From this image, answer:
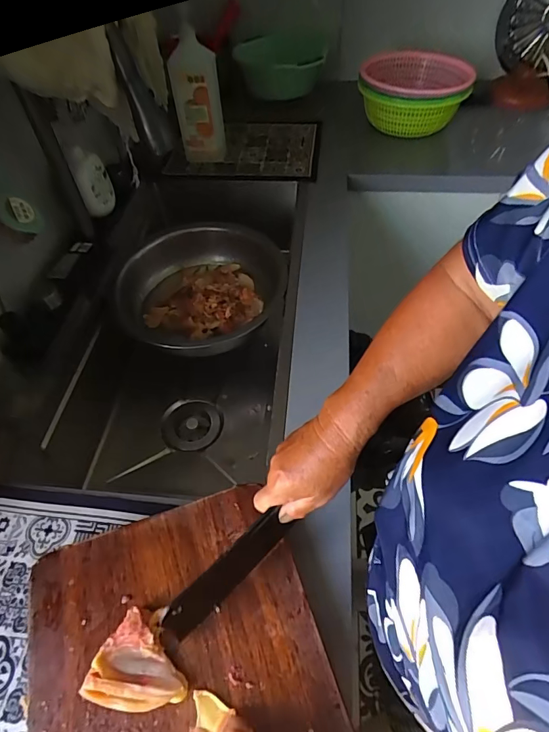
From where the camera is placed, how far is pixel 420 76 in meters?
0.99

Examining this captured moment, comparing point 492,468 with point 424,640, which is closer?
point 492,468

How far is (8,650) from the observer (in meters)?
0.44

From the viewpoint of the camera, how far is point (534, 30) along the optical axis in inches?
41.92

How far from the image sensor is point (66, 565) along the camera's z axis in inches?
17.92

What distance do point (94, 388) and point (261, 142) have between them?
717 mm

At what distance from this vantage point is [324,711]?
37.5 cm

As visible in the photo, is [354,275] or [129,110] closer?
[129,110]

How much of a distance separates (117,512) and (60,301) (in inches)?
14.83

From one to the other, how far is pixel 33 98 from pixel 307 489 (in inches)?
26.05

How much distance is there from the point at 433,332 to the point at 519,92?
113.7 centimetres

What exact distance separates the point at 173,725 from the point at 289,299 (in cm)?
58.8

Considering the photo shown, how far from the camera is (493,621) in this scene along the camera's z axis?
204 mm

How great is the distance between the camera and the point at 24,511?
524 millimetres

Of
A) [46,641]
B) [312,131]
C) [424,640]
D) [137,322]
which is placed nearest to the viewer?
[424,640]

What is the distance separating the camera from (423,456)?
0.940ft

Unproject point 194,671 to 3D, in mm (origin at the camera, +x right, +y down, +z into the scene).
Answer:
(-77, 293, 395)

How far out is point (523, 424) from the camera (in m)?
0.22

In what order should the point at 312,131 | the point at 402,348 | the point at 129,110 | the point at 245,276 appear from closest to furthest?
the point at 402,348 → the point at 129,110 → the point at 245,276 → the point at 312,131

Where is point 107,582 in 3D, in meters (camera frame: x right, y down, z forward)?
(-0.181, 0.234, 0.446)

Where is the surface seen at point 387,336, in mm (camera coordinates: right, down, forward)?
(106, -28, 386)

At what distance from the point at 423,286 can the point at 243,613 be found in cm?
36.7
